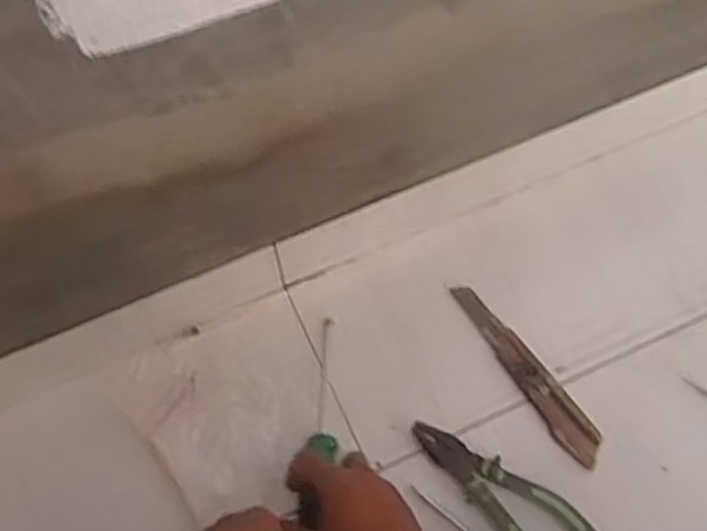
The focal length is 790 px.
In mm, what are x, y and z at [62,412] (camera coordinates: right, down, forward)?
(-264, 133, 708)

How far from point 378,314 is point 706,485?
319 millimetres

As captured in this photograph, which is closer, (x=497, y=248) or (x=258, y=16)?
(x=258, y=16)

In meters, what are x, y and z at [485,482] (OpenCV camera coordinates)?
(0.112, 0.185, 0.696)

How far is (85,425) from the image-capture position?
707 mm

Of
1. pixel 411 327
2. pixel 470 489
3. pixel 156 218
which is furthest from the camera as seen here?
pixel 411 327

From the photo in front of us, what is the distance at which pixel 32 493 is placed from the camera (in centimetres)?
69.1

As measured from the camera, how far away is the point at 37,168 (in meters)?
0.455

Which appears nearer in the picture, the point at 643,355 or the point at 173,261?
the point at 173,261

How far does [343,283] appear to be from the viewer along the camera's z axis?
77.3 cm

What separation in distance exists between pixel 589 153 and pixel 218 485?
1.598 ft

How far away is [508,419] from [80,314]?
0.382 metres

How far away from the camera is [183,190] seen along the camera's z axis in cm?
54.0

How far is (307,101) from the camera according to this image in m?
0.513

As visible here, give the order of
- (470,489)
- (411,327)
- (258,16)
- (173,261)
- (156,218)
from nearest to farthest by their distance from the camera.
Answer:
(258,16), (156,218), (173,261), (470,489), (411,327)

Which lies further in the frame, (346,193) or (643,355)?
(643,355)

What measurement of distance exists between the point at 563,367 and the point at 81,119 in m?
0.491

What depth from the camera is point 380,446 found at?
71.2cm

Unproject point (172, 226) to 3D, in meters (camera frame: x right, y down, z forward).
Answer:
(-0.133, -0.028, 0.573)

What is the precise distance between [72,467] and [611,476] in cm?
47.2

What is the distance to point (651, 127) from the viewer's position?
0.822 m

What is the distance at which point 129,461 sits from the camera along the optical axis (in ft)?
2.296

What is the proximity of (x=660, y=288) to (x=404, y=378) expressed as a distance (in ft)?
0.865
